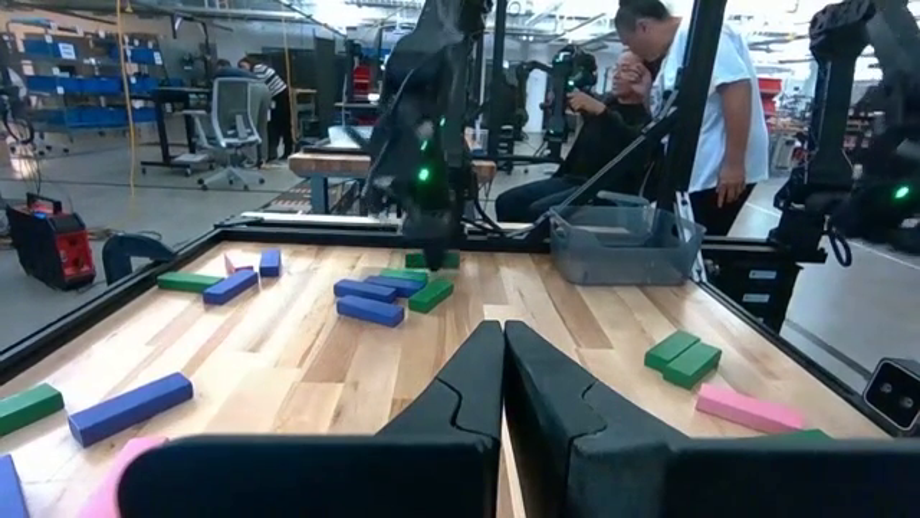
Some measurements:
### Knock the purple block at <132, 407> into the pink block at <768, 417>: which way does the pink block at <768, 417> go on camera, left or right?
right

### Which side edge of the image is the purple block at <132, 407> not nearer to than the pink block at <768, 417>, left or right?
right

